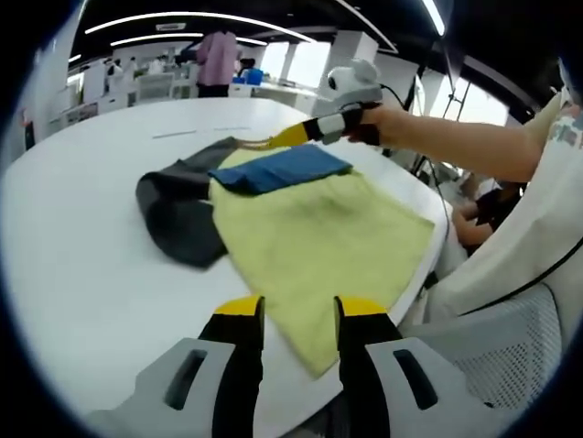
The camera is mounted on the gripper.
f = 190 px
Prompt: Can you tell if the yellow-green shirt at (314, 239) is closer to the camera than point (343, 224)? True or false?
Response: True.

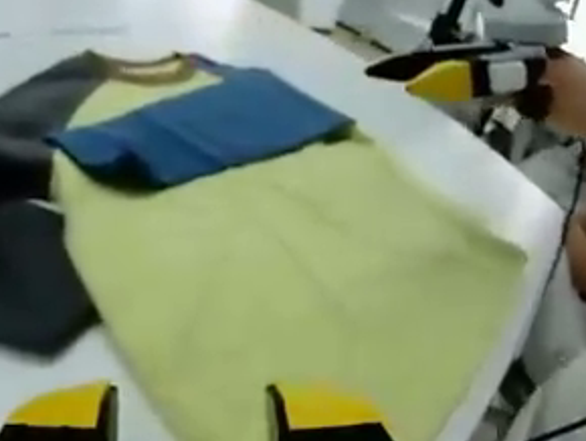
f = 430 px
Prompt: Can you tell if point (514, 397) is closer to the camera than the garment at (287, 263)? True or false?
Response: False.

